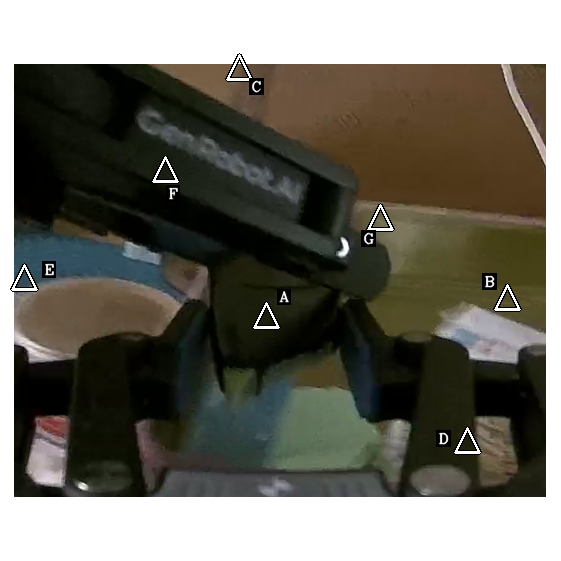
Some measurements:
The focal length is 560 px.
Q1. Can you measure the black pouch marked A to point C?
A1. 414 millimeters

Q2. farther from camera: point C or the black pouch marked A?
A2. Point C

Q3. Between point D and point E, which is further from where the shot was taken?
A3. Point E

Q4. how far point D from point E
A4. 397 millimeters

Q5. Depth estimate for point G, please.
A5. 428 millimeters

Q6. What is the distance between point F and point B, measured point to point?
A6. 407 millimeters

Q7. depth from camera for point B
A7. 438 millimeters

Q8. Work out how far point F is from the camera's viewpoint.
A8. 86 millimeters

